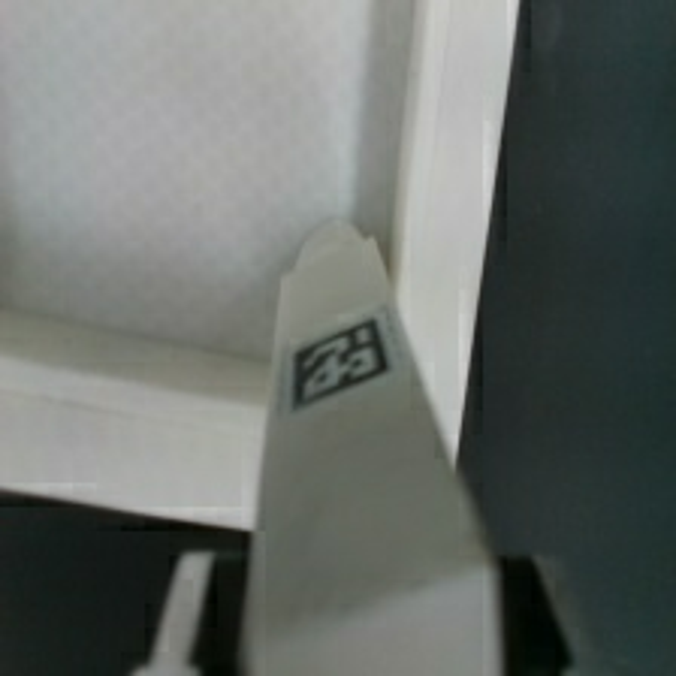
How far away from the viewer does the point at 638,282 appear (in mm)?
195

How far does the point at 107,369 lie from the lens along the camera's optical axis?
0.542 ft

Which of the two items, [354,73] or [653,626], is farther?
[653,626]

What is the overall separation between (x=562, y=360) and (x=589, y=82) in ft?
0.205

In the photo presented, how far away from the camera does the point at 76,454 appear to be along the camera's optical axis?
0.164 metres

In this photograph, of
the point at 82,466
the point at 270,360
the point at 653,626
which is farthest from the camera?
the point at 653,626

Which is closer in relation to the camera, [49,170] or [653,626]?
[49,170]

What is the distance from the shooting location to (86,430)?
163 millimetres

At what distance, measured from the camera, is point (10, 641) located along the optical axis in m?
0.207

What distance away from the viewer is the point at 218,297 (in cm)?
18.5

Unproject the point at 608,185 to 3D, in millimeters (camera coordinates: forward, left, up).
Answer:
(188, -104, 32)

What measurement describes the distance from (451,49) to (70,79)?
5.16 inches

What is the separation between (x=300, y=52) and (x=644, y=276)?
14.7 cm

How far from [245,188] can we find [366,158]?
0.046 metres

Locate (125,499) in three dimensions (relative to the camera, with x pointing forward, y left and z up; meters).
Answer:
(0.167, 0.076, -0.033)

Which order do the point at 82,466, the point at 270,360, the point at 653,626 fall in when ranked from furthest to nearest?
the point at 653,626
the point at 270,360
the point at 82,466

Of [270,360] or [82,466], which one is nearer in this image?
[82,466]

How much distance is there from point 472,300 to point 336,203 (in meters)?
0.055

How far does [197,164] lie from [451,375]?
0.102 meters

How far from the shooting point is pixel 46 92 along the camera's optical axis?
6.65 inches

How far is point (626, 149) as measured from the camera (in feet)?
0.609

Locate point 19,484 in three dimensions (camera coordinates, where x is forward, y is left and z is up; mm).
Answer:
(164, 111, -29)

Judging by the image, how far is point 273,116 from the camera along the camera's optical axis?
17.4 cm
